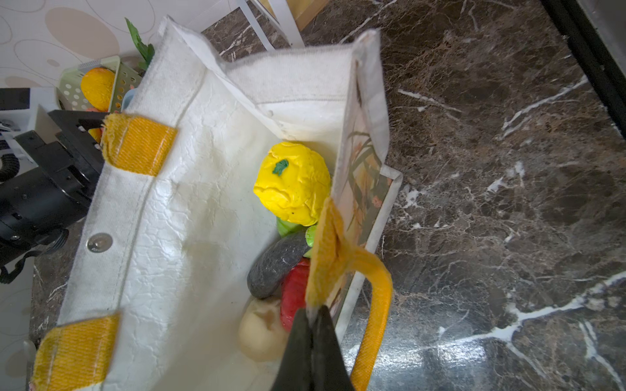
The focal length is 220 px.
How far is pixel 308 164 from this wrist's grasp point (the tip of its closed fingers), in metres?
0.107

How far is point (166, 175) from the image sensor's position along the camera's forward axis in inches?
6.81

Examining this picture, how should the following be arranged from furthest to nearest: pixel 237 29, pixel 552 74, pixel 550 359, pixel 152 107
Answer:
1. pixel 237 29
2. pixel 552 74
3. pixel 550 359
4. pixel 152 107

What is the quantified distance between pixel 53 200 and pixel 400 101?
15.45 inches

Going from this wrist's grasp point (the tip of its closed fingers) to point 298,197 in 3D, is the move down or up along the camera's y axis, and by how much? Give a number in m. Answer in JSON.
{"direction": "up", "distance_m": 0.048}

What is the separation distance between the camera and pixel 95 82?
414 mm

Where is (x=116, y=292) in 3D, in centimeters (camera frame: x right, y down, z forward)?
(-14.7, 6.9, 16.3)

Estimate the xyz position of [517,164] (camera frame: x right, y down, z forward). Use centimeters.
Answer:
(23.4, -3.2, 25.0)

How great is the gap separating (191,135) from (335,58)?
0.130 meters

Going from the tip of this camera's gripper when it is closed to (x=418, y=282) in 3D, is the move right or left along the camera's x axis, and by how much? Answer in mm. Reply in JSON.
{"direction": "right", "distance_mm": 129}

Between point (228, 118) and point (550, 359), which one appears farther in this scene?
point (550, 359)

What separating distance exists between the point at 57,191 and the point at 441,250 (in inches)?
15.45

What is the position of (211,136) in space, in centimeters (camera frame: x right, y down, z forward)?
(-8.4, -4.4, 18.2)

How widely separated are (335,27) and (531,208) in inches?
14.14

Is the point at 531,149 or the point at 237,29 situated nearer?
the point at 531,149

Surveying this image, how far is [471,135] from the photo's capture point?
270mm

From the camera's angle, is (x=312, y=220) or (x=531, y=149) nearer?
(x=312, y=220)

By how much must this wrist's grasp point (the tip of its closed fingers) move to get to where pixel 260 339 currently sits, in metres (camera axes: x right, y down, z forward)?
(-0.055, 0.097, 0.142)

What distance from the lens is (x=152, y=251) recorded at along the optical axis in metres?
0.178

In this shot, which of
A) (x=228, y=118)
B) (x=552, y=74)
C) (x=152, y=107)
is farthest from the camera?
(x=552, y=74)

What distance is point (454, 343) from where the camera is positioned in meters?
0.245

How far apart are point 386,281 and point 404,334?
200mm

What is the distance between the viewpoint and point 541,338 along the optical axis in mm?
221

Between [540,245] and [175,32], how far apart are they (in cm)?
37.0

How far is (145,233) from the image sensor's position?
0.566 feet

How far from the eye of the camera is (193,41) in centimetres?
13.0

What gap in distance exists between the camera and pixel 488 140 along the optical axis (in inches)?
10.35
